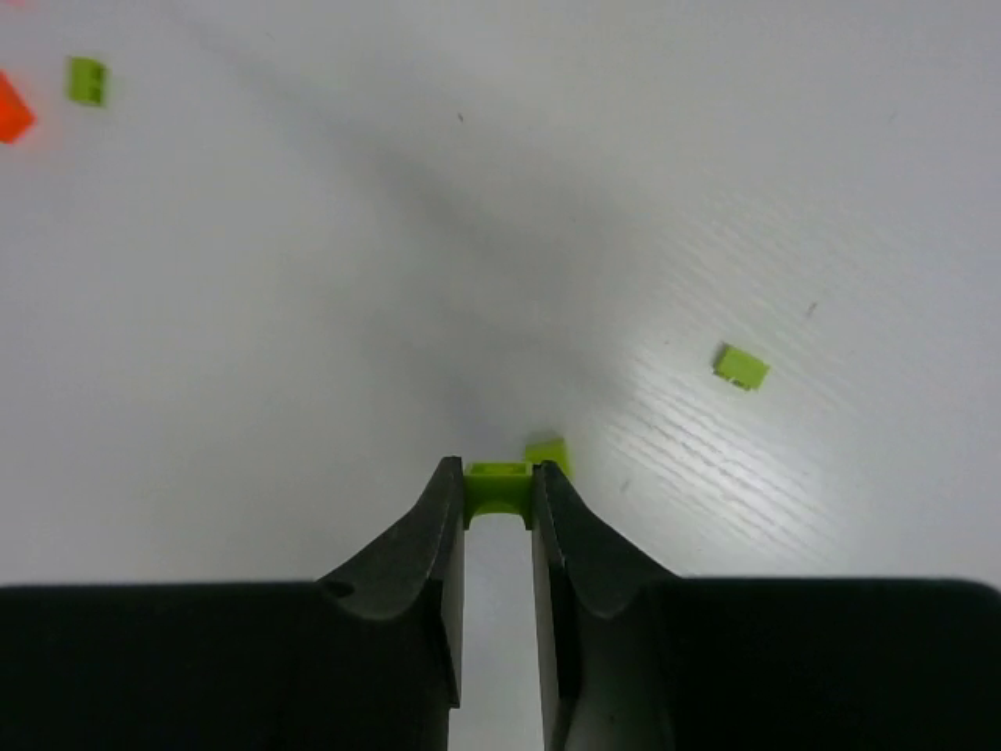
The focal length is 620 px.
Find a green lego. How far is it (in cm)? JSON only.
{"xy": [742, 368], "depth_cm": 22.0}
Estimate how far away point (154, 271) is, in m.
0.242
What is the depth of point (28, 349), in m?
0.250
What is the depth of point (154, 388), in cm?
24.6
